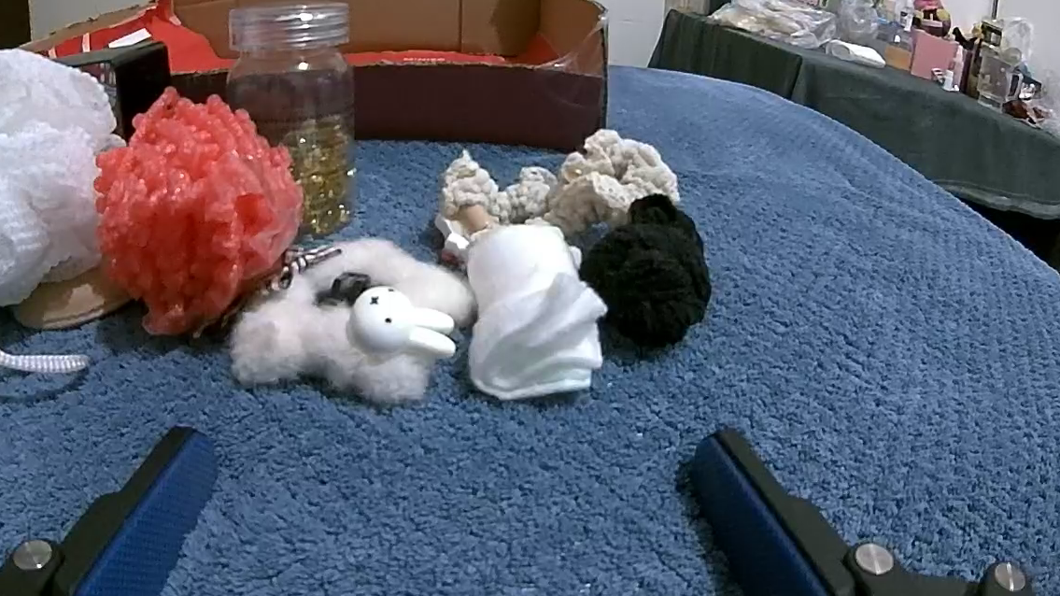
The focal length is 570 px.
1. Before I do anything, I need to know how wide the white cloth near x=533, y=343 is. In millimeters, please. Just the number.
29
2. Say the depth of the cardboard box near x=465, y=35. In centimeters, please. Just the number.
47.9
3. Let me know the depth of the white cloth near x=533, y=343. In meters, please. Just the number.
0.117
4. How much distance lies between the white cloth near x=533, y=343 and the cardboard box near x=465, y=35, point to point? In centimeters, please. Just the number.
42.6
